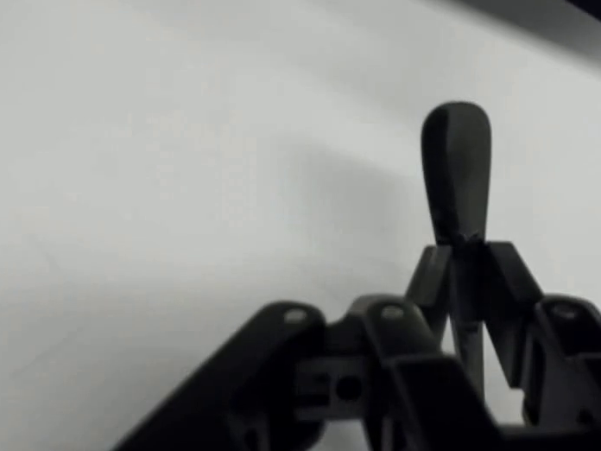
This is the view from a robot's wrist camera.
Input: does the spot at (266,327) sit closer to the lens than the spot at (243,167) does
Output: yes
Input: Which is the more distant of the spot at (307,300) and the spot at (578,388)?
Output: The spot at (307,300).
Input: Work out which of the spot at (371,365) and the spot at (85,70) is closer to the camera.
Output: The spot at (371,365).
